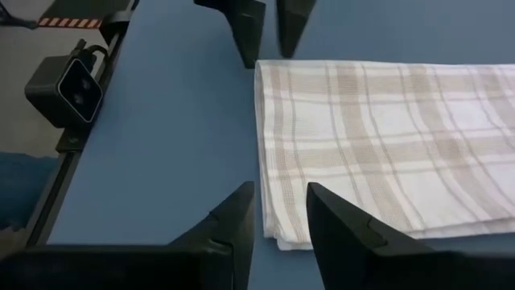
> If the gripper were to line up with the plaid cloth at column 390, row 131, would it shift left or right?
Right
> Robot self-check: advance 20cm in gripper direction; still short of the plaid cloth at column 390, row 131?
No
